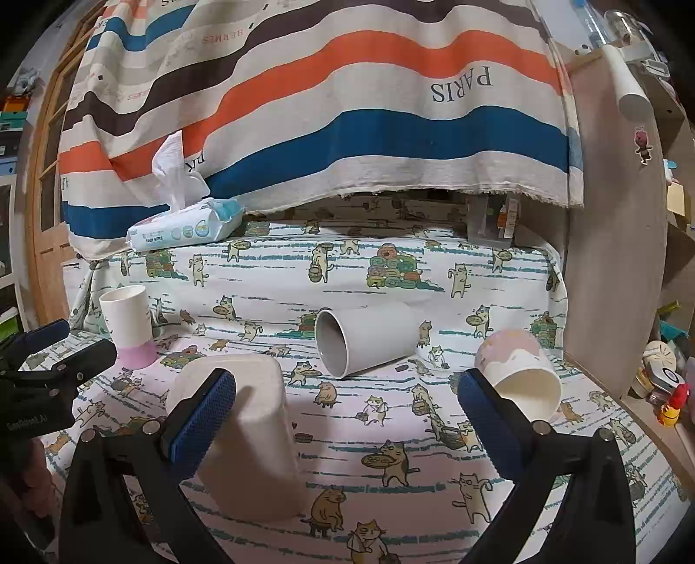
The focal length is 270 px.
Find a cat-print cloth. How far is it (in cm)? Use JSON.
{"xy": [391, 469], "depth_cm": 17.6}
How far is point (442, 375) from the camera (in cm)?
31.2
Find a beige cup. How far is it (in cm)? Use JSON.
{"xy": [247, 438], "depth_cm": 10.6}
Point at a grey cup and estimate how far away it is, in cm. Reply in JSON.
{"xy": [363, 341], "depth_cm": 28.1}
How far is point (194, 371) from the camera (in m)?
0.13
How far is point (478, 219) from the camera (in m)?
0.35
